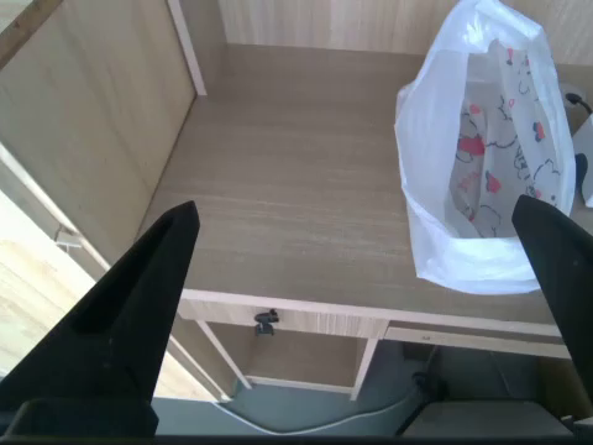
Question: Taking the surface at (450, 242) as the reference, how far behind it is the surface at (366, 178) in depth?
Answer: About 15.8 centimetres.

Question: i need the depth for the surface at (80, 247)
Answer: About 39.9 centimetres.

Question: What distance is the surface at (15, 261) from the camera at?
Answer: About 41.3 centimetres.

Question: Give an estimate of the distance between the surface at (15, 261) and the surface at (592, 386).
Answer: About 46.9 centimetres.

Question: What's the depth of the surface at (404, 273) in this frame?
Answer: About 45.4 centimetres.

